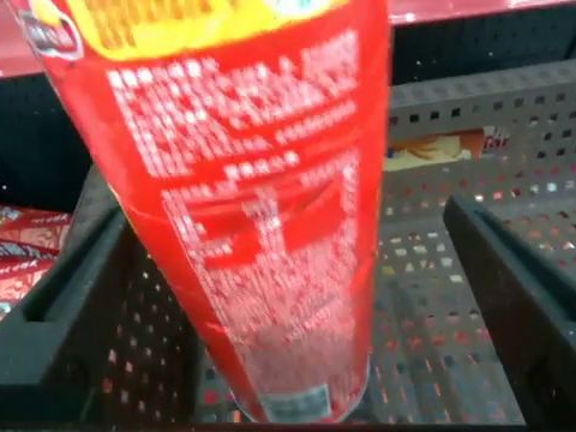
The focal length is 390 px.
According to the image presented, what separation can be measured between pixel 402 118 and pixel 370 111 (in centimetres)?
14.6

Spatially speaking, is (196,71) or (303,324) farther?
(303,324)

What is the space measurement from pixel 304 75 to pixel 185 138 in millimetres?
20

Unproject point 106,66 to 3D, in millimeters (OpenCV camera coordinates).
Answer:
(-25, -20, 52)

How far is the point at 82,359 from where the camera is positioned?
7.5cm

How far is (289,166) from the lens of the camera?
6.7 centimetres

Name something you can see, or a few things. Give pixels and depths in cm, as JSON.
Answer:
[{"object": "can", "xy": [249, 204], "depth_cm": 7.1}]

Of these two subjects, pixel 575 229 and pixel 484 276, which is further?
pixel 575 229

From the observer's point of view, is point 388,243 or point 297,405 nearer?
point 297,405

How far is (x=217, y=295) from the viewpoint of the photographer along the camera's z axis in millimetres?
91

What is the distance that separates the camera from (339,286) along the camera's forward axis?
3.87 inches

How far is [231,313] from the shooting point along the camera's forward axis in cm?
9.7

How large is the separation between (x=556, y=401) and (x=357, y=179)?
0.182 feet

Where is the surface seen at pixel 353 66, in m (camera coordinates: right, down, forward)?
(0.010, -0.023, 0.061)

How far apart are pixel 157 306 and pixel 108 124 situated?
0.421 ft

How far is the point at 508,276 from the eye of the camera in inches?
3.47

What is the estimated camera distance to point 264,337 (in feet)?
0.34

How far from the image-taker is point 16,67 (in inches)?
7.84
